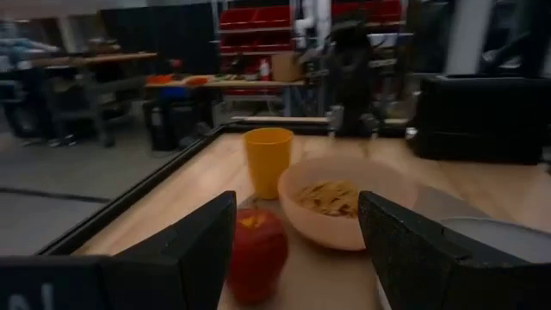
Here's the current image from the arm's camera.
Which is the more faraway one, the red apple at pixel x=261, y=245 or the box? the box
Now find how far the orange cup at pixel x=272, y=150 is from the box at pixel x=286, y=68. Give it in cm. 255.1 cm
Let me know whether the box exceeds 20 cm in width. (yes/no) yes
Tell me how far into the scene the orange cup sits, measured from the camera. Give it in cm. 41.9 cm
